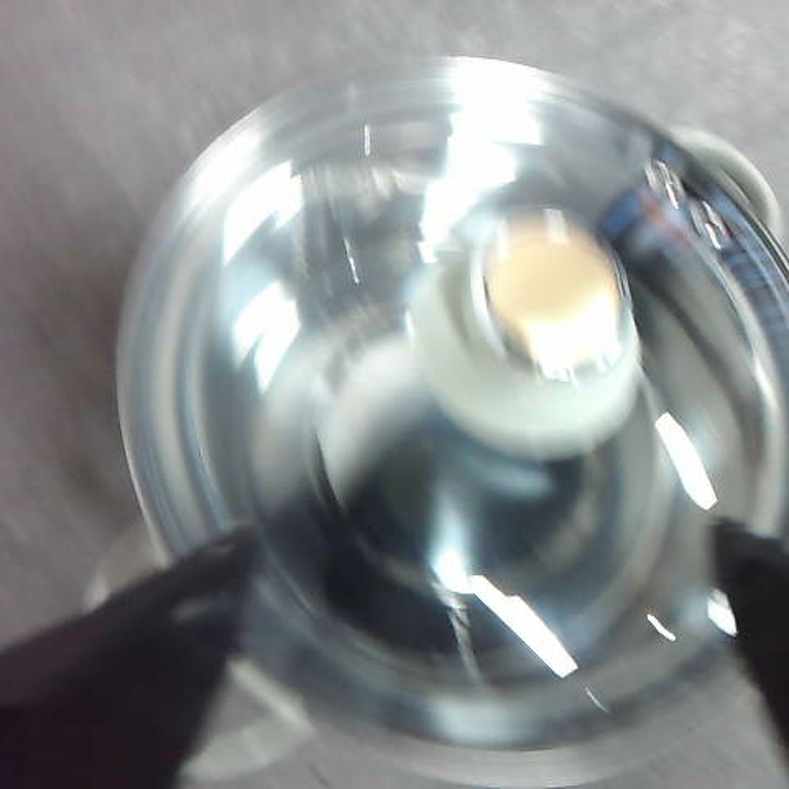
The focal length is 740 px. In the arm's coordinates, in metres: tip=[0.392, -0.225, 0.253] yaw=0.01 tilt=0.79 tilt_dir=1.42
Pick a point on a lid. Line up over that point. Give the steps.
Lid: at (461, 337)
Going straight down, the gripper lands at: (404, 656)
Offset right in the picture ~ 0.002 m
Offset up in the picture ~ 0.070 m
Picture right, in the arm's axes = (cos(yaw), sin(yaw)) = (cos(0.01), sin(0.01)) = (1.000, 0.010)
Picture up, in the arm's axes = (-sin(yaw), cos(yaw)) = (-0.010, 1.000)
Move = offset right * picture right + offset up * picture up = 0.002 * (1.000, 0.010) + 0.070 * (-0.010, 1.000) = (0.001, 0.070) m
Target = tip + move = (0.392, -0.225) + (0.001, 0.070) = (0.393, -0.155) m
Length of the move = sqrt(0.001**2 + 0.070**2) = 0.070 m
Lined up before moving (within 0.02 m)? 0.070 >= 0.02, so no
